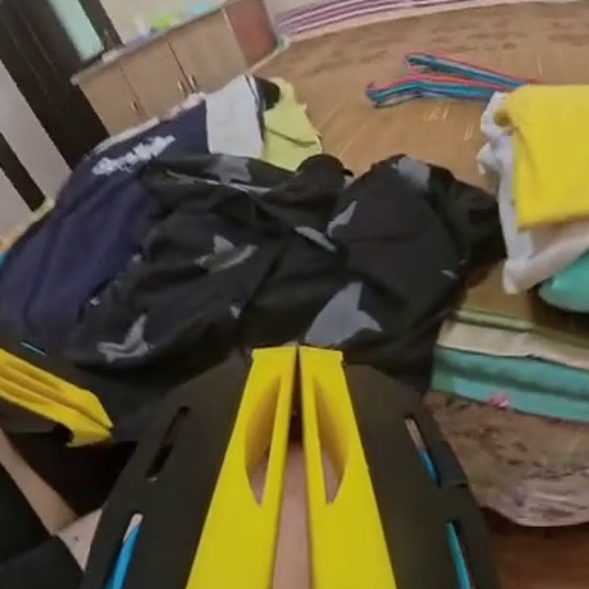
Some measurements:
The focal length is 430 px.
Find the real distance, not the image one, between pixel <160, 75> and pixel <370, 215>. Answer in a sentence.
Taking depth into account, pixel <160, 75> and pixel <370, 215> are 207.3 centimetres apart.
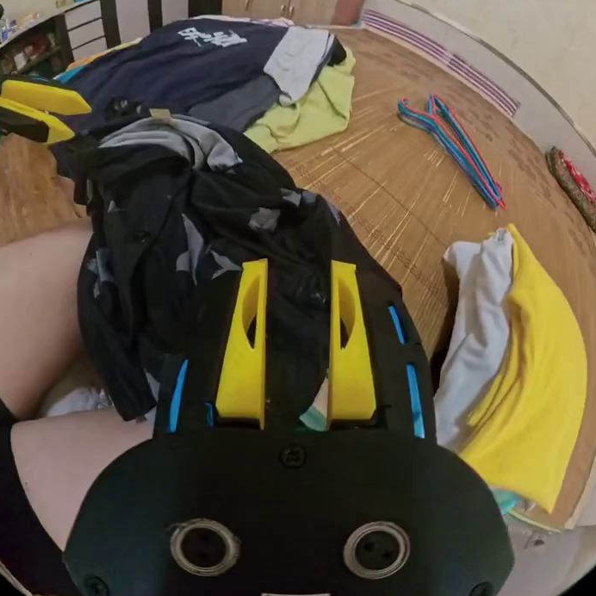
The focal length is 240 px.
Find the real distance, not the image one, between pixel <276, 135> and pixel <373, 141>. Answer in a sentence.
Taking depth into account, pixel <276, 135> and pixel <373, 141> are 19.8 centimetres apart.
